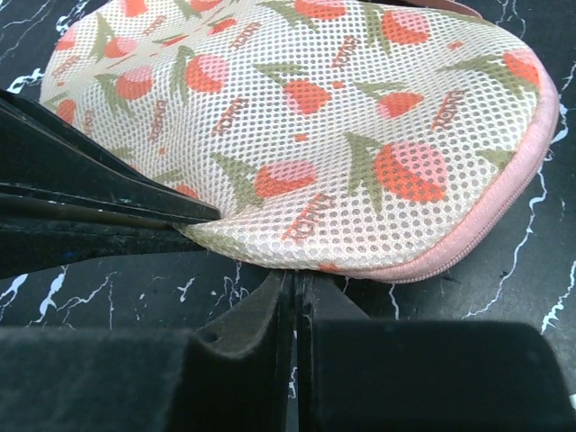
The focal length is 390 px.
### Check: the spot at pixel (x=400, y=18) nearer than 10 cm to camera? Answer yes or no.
No.

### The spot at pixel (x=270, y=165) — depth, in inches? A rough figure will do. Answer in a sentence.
The depth of the spot at pixel (x=270, y=165) is 6 in.

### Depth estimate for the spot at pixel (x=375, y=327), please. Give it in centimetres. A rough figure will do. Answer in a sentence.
From the viewpoint of this photo, the spot at pixel (x=375, y=327) is 4 cm away.

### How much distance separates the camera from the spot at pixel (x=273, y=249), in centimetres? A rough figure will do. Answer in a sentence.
From the viewpoint of this photo, the spot at pixel (x=273, y=249) is 13 cm away.

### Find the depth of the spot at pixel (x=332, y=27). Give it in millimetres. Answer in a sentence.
The camera is separated from the spot at pixel (x=332, y=27) by 201 mm.

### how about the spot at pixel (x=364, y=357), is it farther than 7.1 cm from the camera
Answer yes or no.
No.

